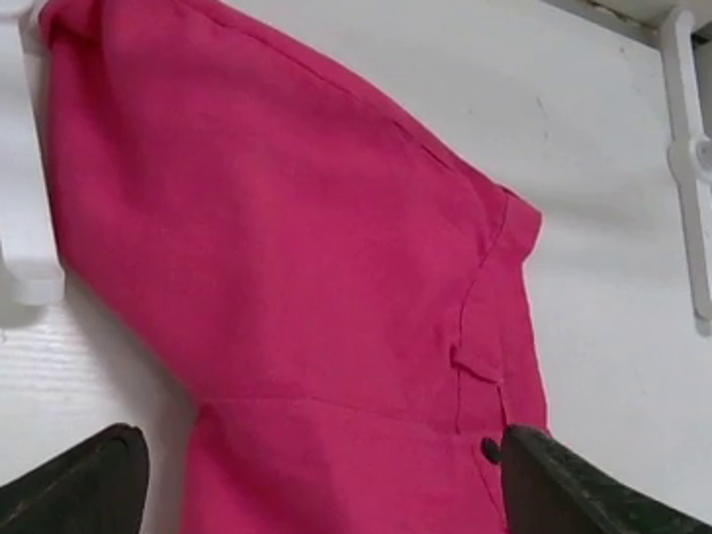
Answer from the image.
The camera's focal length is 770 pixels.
1. How far off is point (218, 302) from whoever took this picture (inches)?
16.3 inches.
2. Which sits further from the lens, point (243, 274) or point (603, 468)?
Point (603, 468).
3. Which sits in front relative to the camera, point (691, 45) or point (407, 51)?
Point (407, 51).
4. Give me the direct distance from point (691, 45) to point (681, 521). Measure in inches.
39.8 inches.
5. What's the depth of point (403, 489) in this frame (inches)?
16.8 inches.
